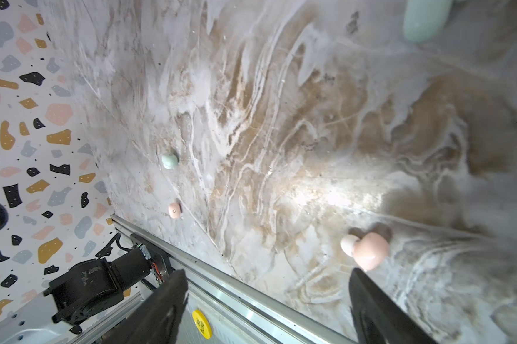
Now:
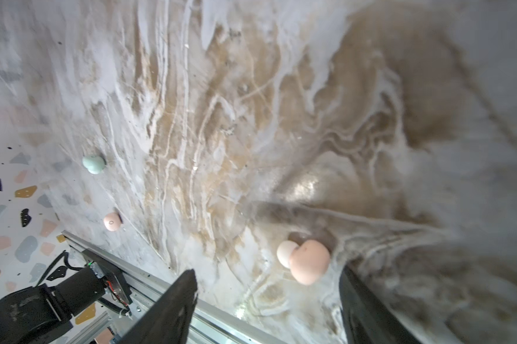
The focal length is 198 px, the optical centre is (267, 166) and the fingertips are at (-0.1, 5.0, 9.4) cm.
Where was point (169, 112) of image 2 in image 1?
[254, 127]
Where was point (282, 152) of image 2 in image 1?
[356, 168]
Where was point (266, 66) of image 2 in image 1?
[353, 103]
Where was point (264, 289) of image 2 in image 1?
[318, 280]
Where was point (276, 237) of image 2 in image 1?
[339, 235]
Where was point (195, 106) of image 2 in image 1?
[281, 125]
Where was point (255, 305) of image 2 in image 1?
[306, 293]
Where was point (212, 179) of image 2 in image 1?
[285, 183]
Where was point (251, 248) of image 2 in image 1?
[312, 242]
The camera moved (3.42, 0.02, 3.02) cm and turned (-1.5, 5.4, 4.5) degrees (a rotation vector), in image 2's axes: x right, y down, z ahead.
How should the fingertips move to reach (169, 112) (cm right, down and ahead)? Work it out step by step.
Same point in image 1: (254, 127)
Lens distortion: small
With the camera's turn undone = (254, 127) rotated by (1.5, -5.4, -4.5) degrees = (232, 123)
Disparity in x = 232 - 169 = 63 px
Pixels from centre = 232 - 267 = -35 px
Depth = (focal length · move right - pixels from centre · move ahead) / disparity = (198 · 3.42 - (-35) · 3.02) / 63 = (677.16 - (-105.7)) / 63 = 782.86 / 63 = 12.4 cm
Right of the camera ≈ -6.2 cm
Down from the camera ≈ -3.2 cm
Offset = (right, down, depth) - fingertips = (-6.2, -3.2, 12.4) - (-0.1, 5.0, 9.4) = (-6.1, -8.2, 3.0) cm
Is that point where the fingertips would close? no
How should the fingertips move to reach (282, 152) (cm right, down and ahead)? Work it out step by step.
Same point in image 1: (356, 168)
Lens distortion: small
With the camera's turn undone = (356, 168) rotated by (1.5, -5.4, -4.5) degrees = (334, 157)
Disparity in x = 334 - 282 = 52 px
Pixels from centre = 334 - 267 = 67 px
Depth = (focal length · move right - pixels from centre · move ahead) / disparity = (198 · 3.42 - 67 · 3.02) / 52 = (677.16 - 202.34) / 52 = 474.82 / 52 = 9.1 cm
Right of the camera = (x - centre x) · depth / focal length = (282 - 267) · 9.1 / 198 = 0.7 cm
Down from the camera = (y - centre y) · depth / focal length = (152 - 166) · 9.1 / 198 = -0.6 cm
Offset = (right, down, depth) - fingertips = (0.7, -0.6, 9.1) - (-0.1, 5.0, 9.4) = (0.8, -5.6, -0.3) cm
Is that point where the fingertips would close? no
